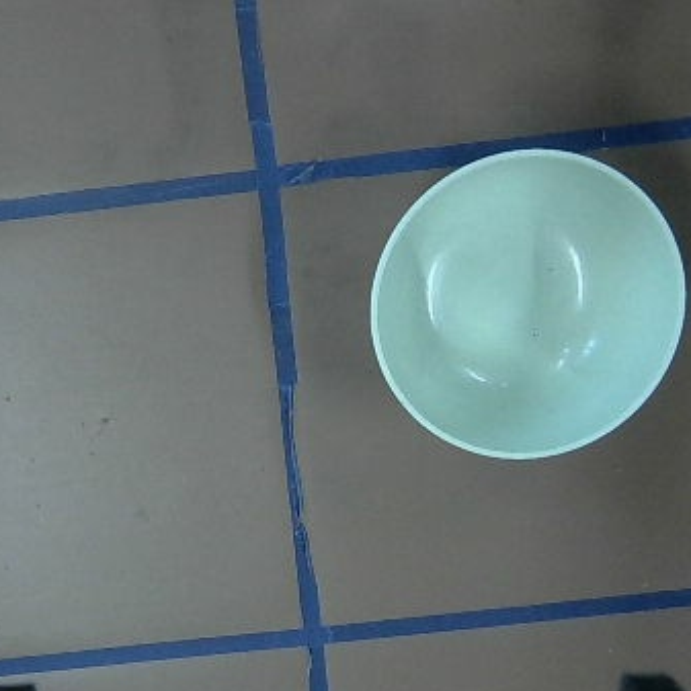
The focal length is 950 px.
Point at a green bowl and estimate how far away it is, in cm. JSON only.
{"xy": [527, 294], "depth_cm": 45.9}
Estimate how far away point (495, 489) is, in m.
0.486
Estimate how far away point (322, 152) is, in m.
0.450
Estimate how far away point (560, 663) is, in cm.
50.7
